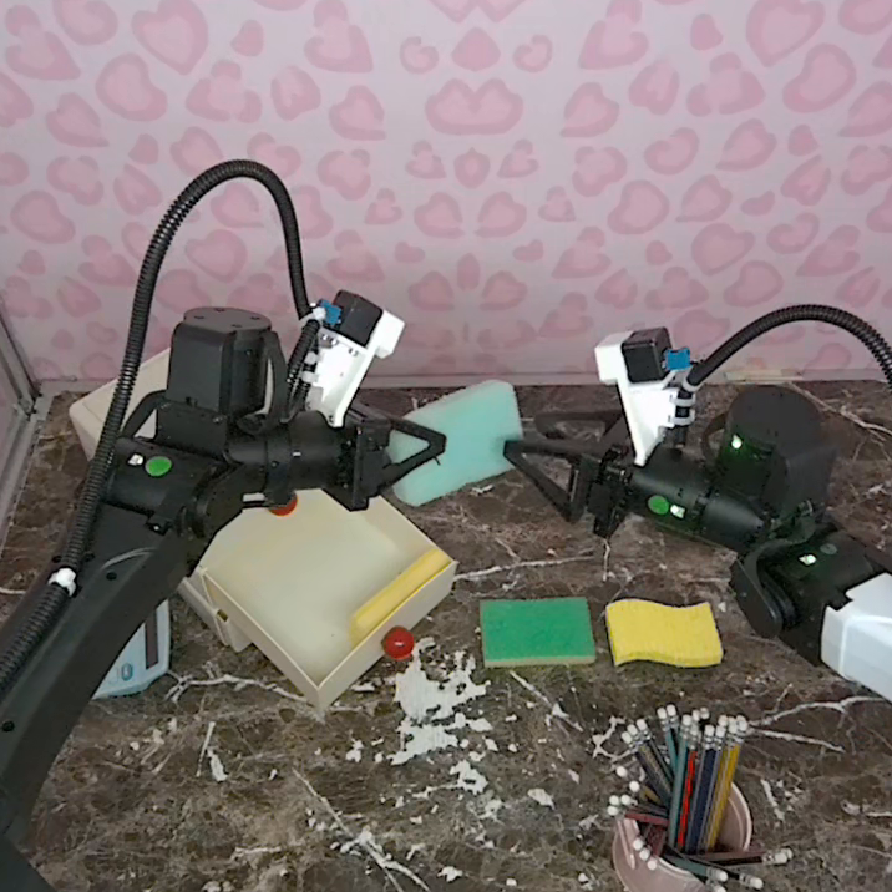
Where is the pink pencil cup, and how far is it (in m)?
(652, 886), 0.825 m
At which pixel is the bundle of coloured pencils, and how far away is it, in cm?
(675, 774), 77.7 cm
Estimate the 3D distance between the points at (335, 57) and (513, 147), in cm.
21.3
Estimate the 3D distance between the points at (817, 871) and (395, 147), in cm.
83.2
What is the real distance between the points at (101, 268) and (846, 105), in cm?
86.7
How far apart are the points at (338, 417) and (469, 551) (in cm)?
44.8
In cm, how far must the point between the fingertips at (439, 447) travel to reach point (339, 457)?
10.3
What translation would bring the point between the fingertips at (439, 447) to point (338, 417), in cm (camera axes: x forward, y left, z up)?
-7.7, 7.3, 2.0
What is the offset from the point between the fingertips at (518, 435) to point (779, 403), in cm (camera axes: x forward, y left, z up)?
-12.7, -15.9, 1.8
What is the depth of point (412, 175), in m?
1.047
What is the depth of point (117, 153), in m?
1.020
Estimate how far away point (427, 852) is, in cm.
85.3
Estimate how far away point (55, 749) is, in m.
0.479
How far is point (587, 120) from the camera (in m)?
0.998
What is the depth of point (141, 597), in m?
0.525
